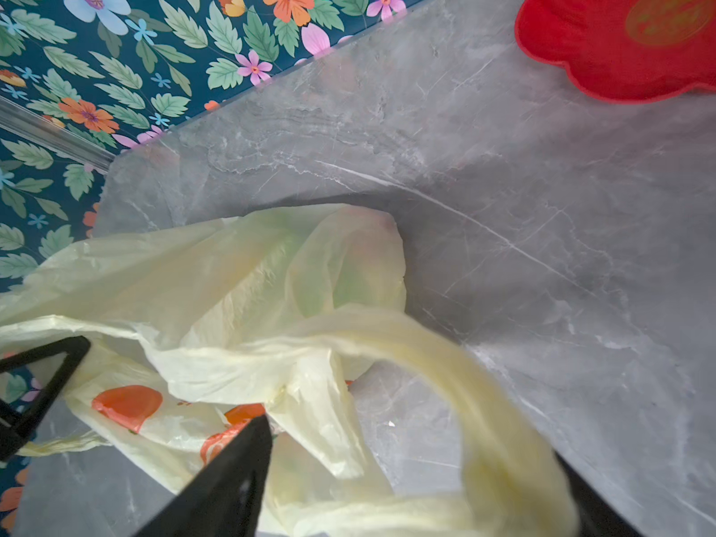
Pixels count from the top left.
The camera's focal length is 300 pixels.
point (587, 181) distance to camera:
0.24 metres.
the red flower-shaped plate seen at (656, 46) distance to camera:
0.24 metres.
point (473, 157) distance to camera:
0.30 metres.
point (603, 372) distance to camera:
0.21 metres.
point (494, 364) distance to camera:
0.25 metres.
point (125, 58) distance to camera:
0.53 metres.
